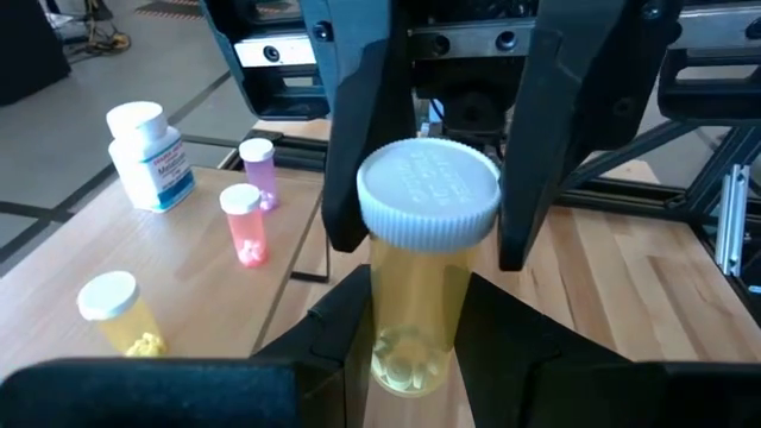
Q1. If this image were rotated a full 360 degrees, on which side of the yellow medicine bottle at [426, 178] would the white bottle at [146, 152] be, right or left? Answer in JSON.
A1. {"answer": "left"}

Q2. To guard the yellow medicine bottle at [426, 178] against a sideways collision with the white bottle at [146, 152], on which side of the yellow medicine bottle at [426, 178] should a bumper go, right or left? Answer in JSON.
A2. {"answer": "left"}

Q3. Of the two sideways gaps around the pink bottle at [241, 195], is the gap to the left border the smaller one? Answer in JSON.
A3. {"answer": "yes"}

